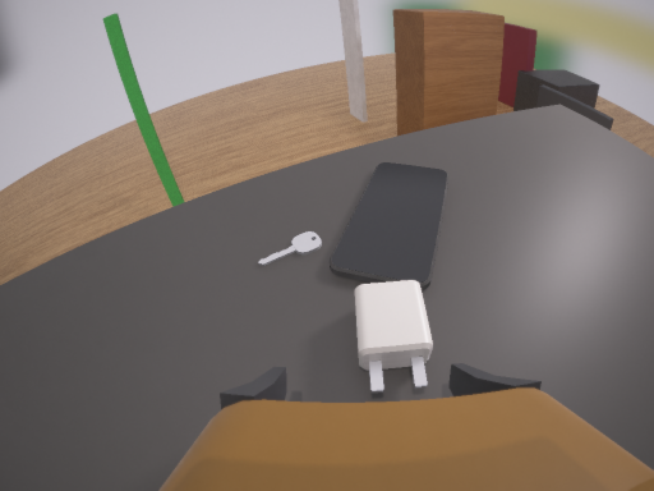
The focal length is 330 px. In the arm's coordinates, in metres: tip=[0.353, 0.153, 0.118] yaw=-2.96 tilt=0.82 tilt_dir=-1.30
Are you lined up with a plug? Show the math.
Plug: pixel (392, 330)
Going straight down, the gripper lands at: (370, 400)
Offset right in the image ≈ 0.012 m
Offset up in the image ≈ 0.028 m
Image right, in the arm's axes = (cos(yaw), sin(yaw)) = (cos(-2.96), sin(-2.96)) = (-0.984, -0.181)
Image up, in the arm's axes = (-sin(yaw), cos(yaw)) = (0.181, -0.984)
Move = offset right × image right + offset up × image up = 0.012 × (-0.984, -0.181) + 0.028 × (0.181, -0.984) = (-0.007, -0.030) m
New position = tip + move = (0.353, 0.153) + (-0.007, -0.030) = (0.346, 0.123) m
Distance to move = √((-0.007)² + (-0.030)²) = 0.031 m
Lined up (within 0.02 m)? 0.031 ≥ 0.02, so no
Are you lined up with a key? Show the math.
Key: pixel (298, 246)
Going straight down, the gripper lands at: (370, 400)
Offset right in the image ≈ -0.048 m
Offset up in the image ≈ 0.120 m
Image right, in the arm's axes = (cos(yaw), sin(yaw)) = (cos(-2.96), sin(-2.96)) = (-0.984, -0.181)
Image up, in the arm's axes = (-sin(yaw), cos(yaw)) = (0.181, -0.984)
Move = offset right × image right + offset up × image up = -0.048 × (-0.984, -0.181) + 0.120 × (0.181, -0.984) = (0.069, -0.109) m
New position = tip + move = (0.353, 0.153) + (0.069, -0.109) = (0.422, 0.044) m
Distance to move = √(0.069² + (-0.109)²) = 0.129 m
Lined up (within 0.02 m)? 0.129 ≥ 0.02, so no
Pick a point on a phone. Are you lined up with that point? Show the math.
Phone: pixel (394, 226)
Going straight down, the gripper lands at: (370, 400)
Offset right in the image ≈ 0.025 m
Offset up in the image ≈ 0.128 m
Image right, in the arm's axes = (cos(yaw), sin(yaw)) = (cos(-2.96), sin(-2.96)) = (-0.984, -0.181)
Image up, in the arm's axes = (-sin(yaw), cos(yaw)) = (0.181, -0.984)
Move = offset right × image right + offset up × image up = 0.025 × (-0.984, -0.181) + 0.128 × (0.181, -0.984) = (-0.001, -0.130) m
New position = tip + move = (0.353, 0.153) + (-0.001, -0.130) = (0.352, 0.023) m
Distance to move = √((-0.001)² + (-0.130)²) = 0.130 m
Lined up (within 0.02 m)? 0.130 ≥ 0.02, so no
